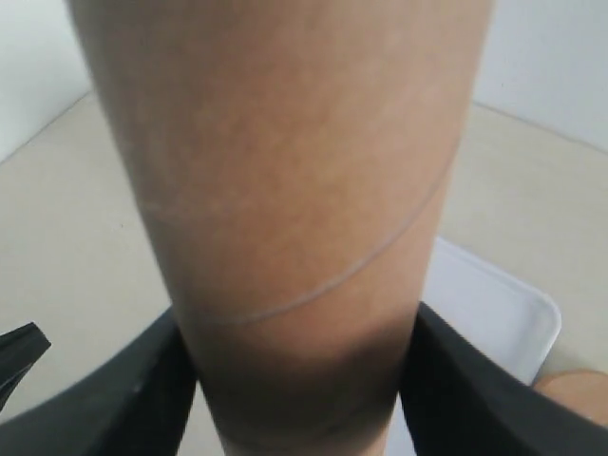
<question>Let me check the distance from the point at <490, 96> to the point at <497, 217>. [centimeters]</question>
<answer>17.9 centimeters</answer>
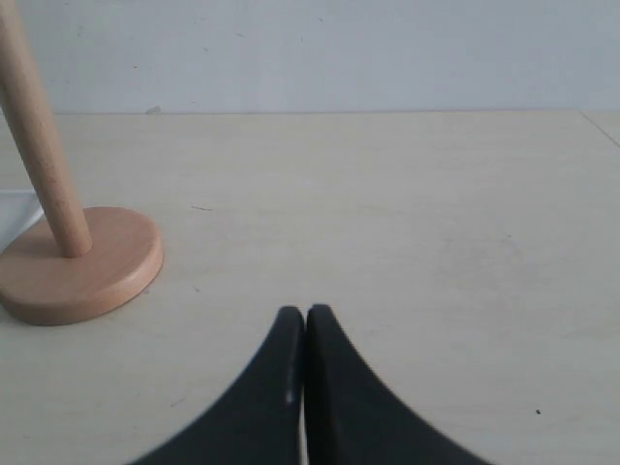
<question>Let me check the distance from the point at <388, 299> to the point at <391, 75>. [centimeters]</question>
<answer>37.7 centimeters</answer>
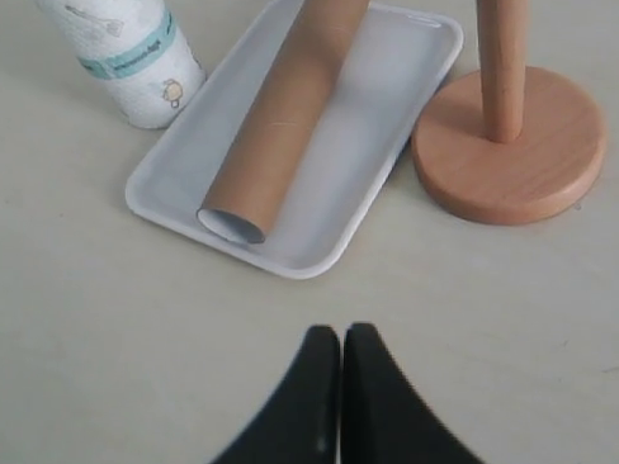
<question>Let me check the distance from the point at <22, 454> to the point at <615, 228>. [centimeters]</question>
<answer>40.3 centimeters</answer>
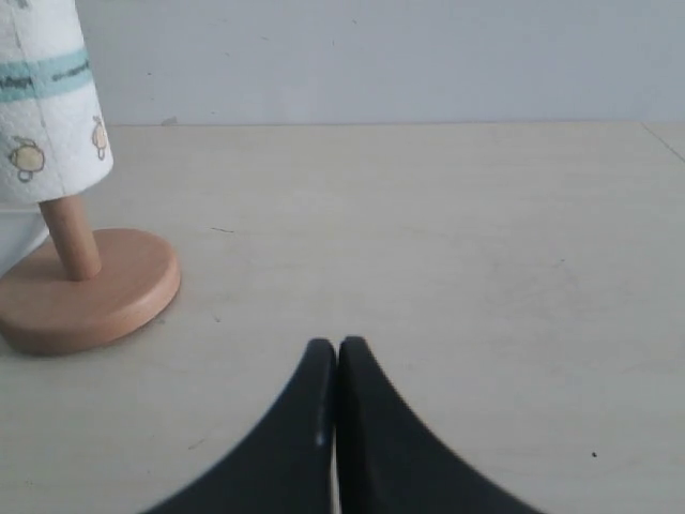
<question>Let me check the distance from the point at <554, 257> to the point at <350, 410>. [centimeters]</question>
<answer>39.7 centimeters</answer>
